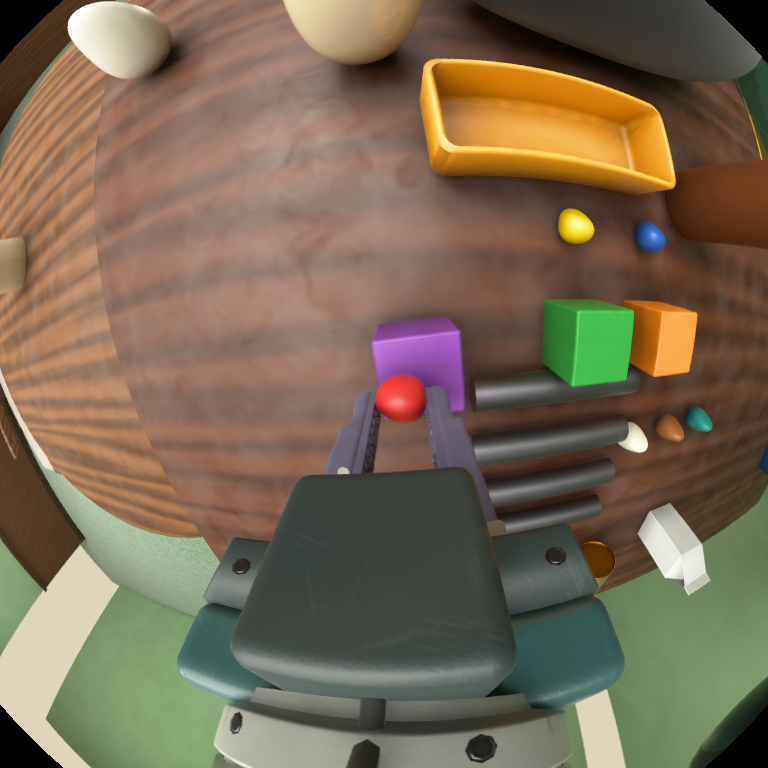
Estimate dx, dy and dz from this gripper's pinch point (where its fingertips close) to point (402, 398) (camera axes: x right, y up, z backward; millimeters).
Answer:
(-2, 4, 26)

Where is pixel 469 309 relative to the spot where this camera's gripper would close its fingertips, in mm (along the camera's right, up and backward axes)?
(50, 63, -34)

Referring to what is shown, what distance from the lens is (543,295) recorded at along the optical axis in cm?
19.4

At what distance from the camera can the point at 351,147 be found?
0.533 feet

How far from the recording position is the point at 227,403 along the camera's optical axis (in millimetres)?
243

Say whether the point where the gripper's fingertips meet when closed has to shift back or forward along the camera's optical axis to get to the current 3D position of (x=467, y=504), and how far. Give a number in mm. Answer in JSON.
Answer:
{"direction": "back", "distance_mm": 128}

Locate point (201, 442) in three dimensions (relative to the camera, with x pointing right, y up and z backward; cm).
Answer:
(-18.4, -5.9, -26.2)

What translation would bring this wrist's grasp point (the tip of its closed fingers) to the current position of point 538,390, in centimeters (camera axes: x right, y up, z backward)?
(10.0, 0.6, -2.7)

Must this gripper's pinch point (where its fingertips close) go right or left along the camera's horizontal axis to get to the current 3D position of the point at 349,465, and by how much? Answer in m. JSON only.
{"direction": "left", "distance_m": 0.023}

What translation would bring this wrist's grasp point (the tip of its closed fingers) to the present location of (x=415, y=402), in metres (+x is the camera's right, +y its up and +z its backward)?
(0.005, 0.002, 0.026)

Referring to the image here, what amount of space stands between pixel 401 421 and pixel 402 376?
0.074ft

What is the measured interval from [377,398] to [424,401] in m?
0.023

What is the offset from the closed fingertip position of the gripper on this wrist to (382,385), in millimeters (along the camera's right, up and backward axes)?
(-11, 10, 18)

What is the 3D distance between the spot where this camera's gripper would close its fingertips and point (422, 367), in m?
0.023

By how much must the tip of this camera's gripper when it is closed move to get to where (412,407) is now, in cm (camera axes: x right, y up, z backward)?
(0.3, -0.1, 2.6)

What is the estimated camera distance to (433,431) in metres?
0.120

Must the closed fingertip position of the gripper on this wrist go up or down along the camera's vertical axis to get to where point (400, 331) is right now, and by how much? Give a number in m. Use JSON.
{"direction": "up", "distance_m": 0.042}

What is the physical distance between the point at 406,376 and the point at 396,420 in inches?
0.89

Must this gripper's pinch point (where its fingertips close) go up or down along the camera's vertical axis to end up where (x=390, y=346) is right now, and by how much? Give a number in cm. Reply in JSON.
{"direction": "up", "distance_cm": 3.1}

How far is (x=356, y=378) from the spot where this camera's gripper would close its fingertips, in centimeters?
6.8
